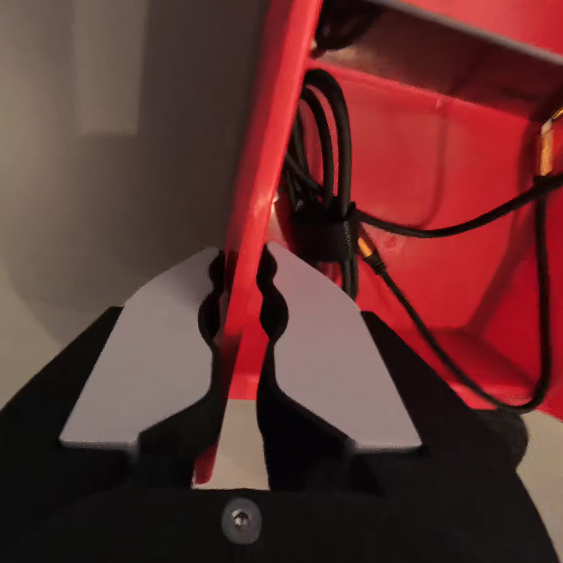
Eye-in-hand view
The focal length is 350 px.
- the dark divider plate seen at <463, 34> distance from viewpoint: 5.3 in
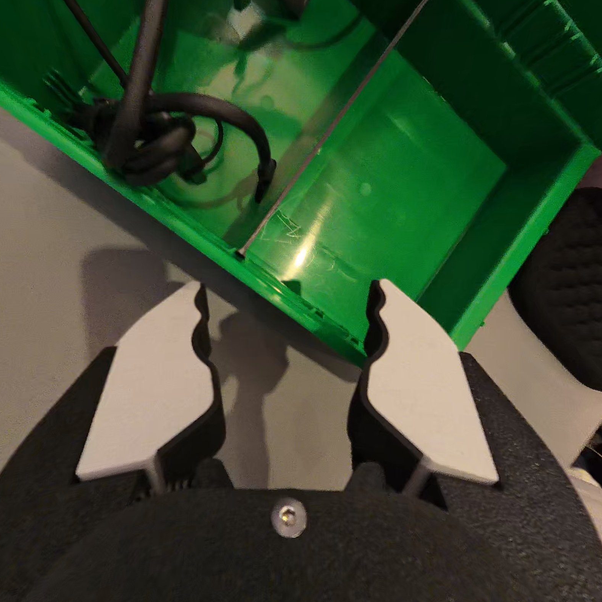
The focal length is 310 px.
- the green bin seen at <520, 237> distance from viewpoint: 7.9 in
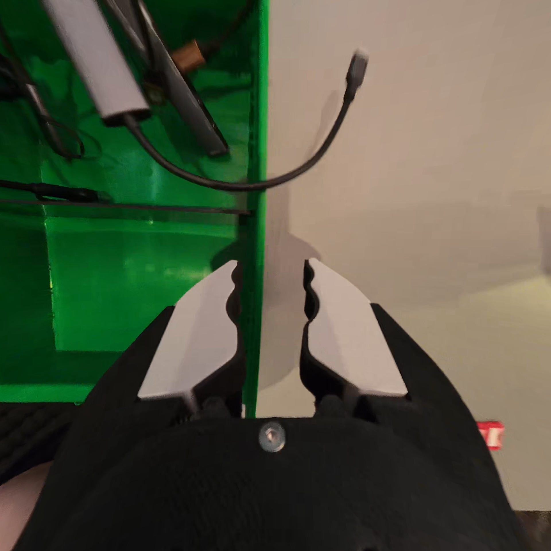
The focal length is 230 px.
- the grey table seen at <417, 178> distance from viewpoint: 8.8 in
